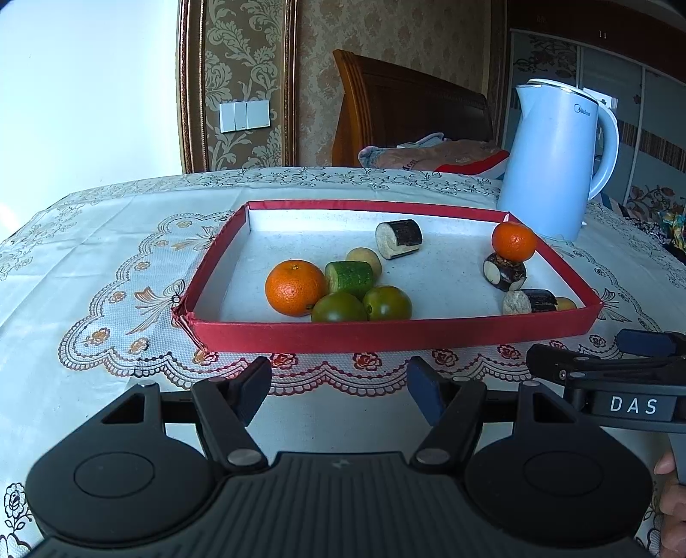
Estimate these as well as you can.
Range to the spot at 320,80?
105.4 centimetres
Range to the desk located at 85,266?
28.0 centimetres
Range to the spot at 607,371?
10.8 centimetres
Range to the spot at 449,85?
166.7 centimetres
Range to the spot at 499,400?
8.7 centimetres
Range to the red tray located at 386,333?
19.2 centimetres
